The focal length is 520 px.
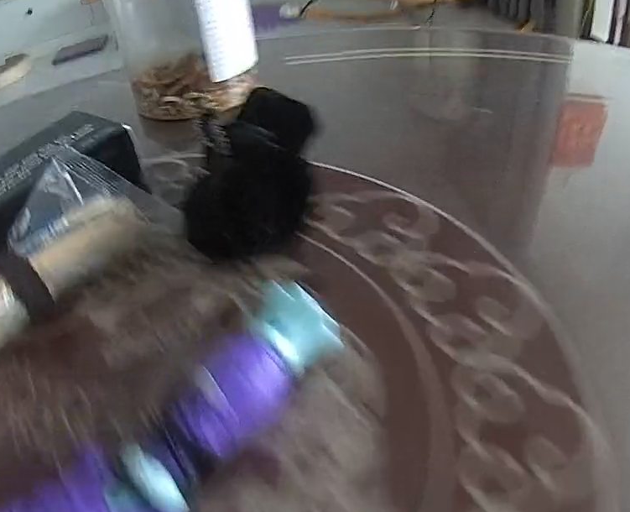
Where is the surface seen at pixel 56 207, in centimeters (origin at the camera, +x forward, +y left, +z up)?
(19.4, 10.3, 2.5)

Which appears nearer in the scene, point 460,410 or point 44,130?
point 460,410

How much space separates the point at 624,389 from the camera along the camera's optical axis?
0.508ft

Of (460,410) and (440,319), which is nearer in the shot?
(460,410)

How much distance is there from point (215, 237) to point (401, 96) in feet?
0.598

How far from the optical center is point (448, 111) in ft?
0.987

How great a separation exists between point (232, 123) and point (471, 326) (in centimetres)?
12.5

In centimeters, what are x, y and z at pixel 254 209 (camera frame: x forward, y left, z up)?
(17.8, 2.0, 1.6)

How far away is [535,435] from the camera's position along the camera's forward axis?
0.143 meters

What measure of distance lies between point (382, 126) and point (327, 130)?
0.031m

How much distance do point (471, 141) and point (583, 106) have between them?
4.89 inches

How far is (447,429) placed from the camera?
5.75 inches

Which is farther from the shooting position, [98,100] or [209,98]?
[98,100]

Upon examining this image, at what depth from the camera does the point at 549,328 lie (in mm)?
175

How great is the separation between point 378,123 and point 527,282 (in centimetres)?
13.4

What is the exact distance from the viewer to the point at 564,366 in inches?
6.40

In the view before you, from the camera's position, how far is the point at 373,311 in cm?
18.2

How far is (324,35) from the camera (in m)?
0.417

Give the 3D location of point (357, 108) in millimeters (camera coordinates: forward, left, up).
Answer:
(304, -27, 89)

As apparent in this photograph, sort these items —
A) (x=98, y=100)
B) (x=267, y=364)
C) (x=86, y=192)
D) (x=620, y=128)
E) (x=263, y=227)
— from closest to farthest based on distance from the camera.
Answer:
(x=267, y=364) < (x=263, y=227) < (x=86, y=192) < (x=620, y=128) < (x=98, y=100)

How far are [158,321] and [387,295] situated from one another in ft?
0.275

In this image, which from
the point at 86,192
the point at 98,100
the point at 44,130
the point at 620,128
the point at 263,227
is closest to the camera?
the point at 263,227

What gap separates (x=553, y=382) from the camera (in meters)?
0.158
